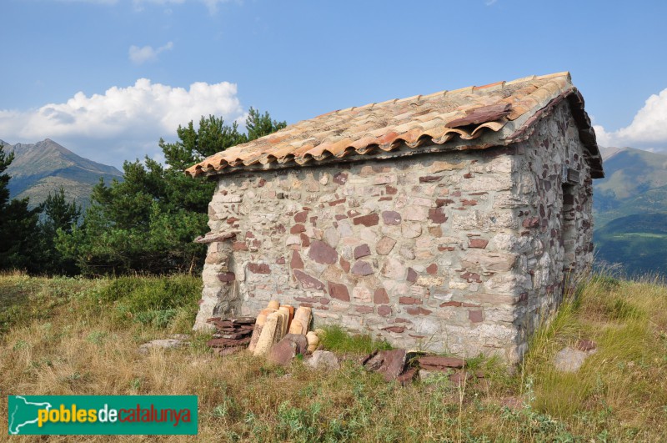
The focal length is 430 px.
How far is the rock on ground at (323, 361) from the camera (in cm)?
451.2
